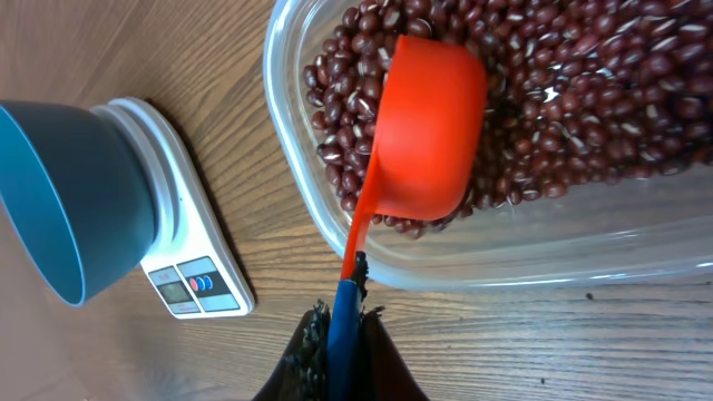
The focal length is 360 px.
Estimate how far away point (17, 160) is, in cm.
31.9
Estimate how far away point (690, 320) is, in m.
0.144
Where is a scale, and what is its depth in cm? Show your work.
Position in the image: (189, 265)
Edges: (114, 99), (213, 317)
Apparent size = sqrt((213 - 114)**2 + (317 - 99)**2) = 239 px
Real size ~ 21.8 cm
Distance = focal length * real size / apparent size = 360 * 21.8 / 239 = 32.8 cm
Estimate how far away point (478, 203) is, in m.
0.140
